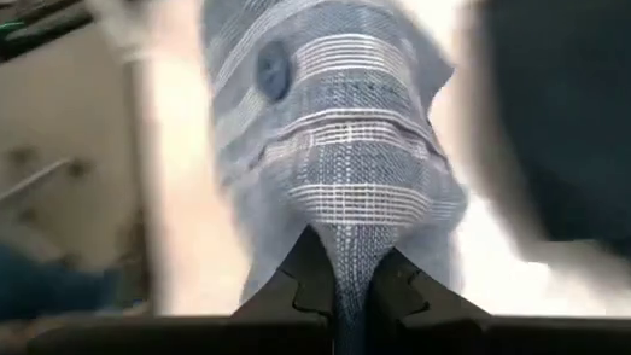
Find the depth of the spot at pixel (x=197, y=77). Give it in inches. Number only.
19.8
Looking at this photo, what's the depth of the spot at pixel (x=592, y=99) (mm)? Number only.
286
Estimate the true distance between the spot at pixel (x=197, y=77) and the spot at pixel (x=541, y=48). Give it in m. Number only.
0.385
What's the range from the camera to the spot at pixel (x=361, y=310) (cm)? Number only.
7.8
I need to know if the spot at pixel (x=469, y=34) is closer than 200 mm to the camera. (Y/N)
N.
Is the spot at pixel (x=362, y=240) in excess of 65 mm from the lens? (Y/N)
Y.
